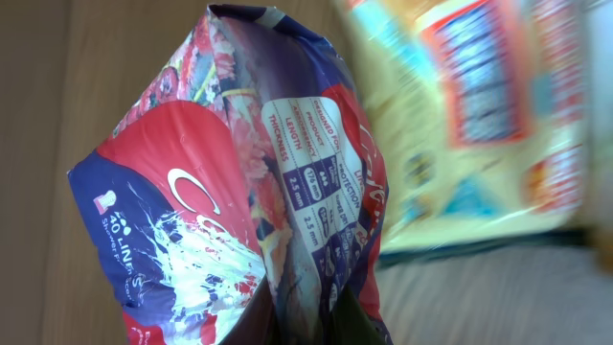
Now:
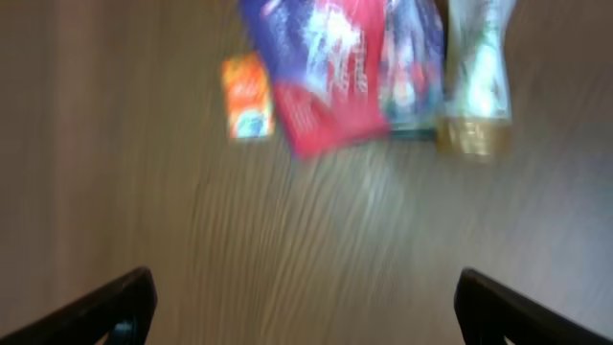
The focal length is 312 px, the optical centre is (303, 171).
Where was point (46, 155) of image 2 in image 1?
[50, 246]
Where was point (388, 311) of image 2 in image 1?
out of view
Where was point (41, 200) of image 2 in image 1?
[39, 301]
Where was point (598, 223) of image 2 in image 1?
out of view
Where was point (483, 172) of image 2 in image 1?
out of view
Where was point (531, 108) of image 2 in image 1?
out of view
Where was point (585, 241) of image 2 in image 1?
out of view
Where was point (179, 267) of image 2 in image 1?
out of view
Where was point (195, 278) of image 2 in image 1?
out of view
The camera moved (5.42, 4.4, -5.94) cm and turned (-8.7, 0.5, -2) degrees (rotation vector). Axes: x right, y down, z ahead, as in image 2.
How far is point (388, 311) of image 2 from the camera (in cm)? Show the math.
In image 1: out of view, so can't triangulate
Depth by eye ≈ 30.6 cm
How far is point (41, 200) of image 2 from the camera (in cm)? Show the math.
In image 1: (39, 301)
Lens distortion: small
Corrected for the turn = (39, 301) rotated by (8.7, -0.5, 2) degrees = (44, 240)
Parallax in y = 240 - 200 = 40 px
Pixels from centre = 240 - 171 = 69 px
Depth = (focal length · move down - pixels from centre · move ahead) / parallax = (312 · 4.4 - 69 · (-5.94)) / 40 = (1372.8 - (-409.86)) / 40 = 1782.66 / 40 = 44.6 cm
